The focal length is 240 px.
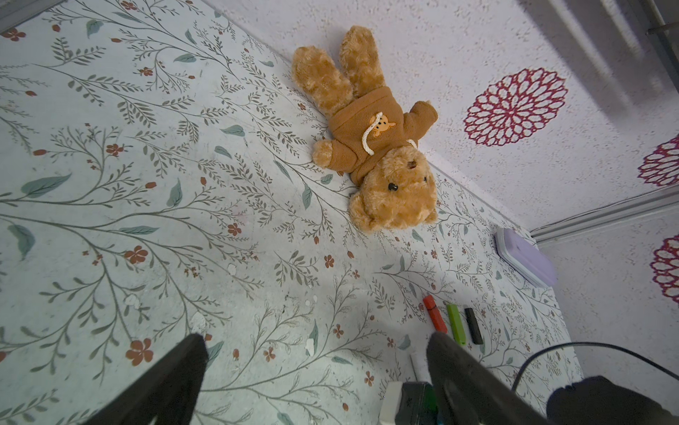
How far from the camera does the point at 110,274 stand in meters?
0.205

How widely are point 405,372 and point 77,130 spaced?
17.67 inches

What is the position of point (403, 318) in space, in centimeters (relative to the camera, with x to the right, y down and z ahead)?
(11.5, 14.5, 34.0)

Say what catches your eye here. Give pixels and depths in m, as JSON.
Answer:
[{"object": "white stick", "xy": [416, 362], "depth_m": 0.322}]

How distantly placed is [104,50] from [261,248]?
0.291 m

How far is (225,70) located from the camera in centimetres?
36.3

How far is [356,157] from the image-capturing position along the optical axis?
1.251ft

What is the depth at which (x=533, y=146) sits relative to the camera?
55.6 cm

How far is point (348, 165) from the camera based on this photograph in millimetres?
382

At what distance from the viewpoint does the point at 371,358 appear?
29.3cm

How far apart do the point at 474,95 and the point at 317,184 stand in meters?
0.386

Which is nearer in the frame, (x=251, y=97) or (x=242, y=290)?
(x=242, y=290)

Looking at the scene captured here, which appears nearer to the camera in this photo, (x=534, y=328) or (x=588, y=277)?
(x=534, y=328)

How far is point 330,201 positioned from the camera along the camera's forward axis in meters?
0.361

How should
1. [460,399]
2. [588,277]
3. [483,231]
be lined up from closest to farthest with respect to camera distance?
[460,399], [483,231], [588,277]

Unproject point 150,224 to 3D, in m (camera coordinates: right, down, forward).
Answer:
(-0.169, 0.013, 0.234)

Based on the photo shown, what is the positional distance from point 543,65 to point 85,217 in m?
0.694

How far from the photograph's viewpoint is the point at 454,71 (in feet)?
1.481
